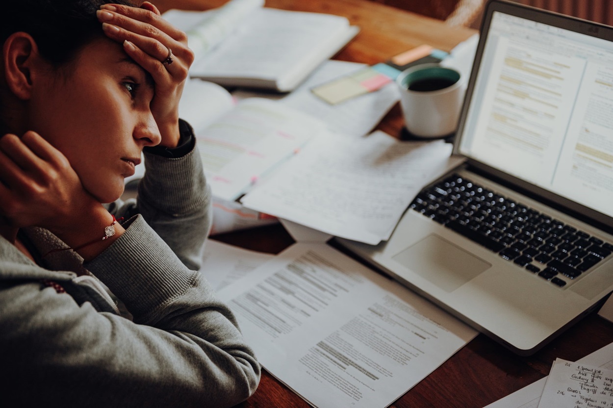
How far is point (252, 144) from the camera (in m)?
1.06
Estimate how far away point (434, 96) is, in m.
1.03
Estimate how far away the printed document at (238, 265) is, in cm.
84.1
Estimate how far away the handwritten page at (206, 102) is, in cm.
117.4
